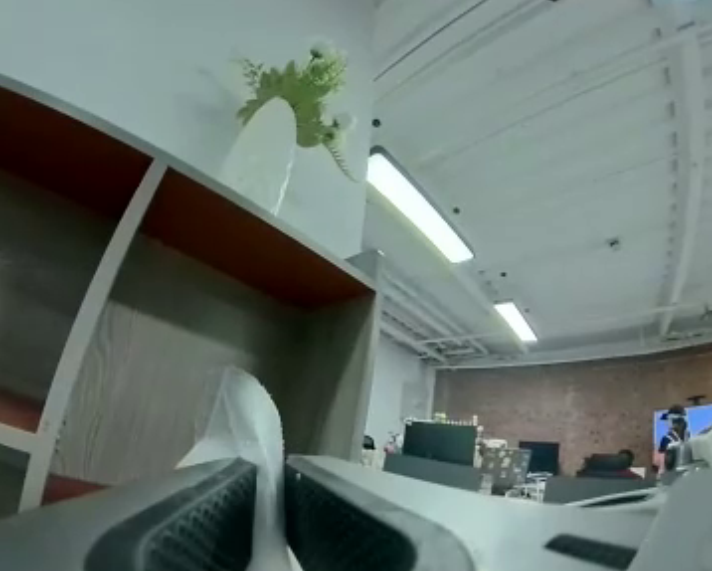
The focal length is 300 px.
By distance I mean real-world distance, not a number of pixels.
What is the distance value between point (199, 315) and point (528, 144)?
216.2 cm

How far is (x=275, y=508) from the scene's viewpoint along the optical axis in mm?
89

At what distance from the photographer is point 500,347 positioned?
4.687 m

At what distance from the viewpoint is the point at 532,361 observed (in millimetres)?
4558

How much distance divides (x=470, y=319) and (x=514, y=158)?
2.537 m

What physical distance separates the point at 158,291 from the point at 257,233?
0.423 ft

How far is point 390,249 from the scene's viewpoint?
9.577ft

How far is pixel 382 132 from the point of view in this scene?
1.864m

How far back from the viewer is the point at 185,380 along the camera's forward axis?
26.8cm

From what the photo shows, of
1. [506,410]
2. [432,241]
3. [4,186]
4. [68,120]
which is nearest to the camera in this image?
[68,120]

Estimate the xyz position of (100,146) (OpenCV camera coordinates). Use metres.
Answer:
(-0.177, -0.110, 0.159)

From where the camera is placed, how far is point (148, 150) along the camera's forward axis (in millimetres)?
173

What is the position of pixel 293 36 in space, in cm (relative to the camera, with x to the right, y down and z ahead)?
(-10.7, -57.7, 58.7)

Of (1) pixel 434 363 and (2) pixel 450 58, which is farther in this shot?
(1) pixel 434 363

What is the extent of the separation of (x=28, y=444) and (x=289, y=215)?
1.343 ft

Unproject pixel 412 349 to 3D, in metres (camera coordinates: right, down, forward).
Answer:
(0.913, 0.988, 4.799)

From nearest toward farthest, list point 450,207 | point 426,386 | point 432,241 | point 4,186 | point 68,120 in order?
point 68,120 → point 4,186 → point 432,241 → point 450,207 → point 426,386

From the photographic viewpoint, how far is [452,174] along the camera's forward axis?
210.3 centimetres

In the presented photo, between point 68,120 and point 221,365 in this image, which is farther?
point 221,365

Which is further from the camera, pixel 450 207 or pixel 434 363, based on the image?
pixel 434 363

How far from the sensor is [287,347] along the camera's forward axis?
1.234ft

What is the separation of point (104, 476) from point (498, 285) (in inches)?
141.88

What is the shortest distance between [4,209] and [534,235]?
3023 mm
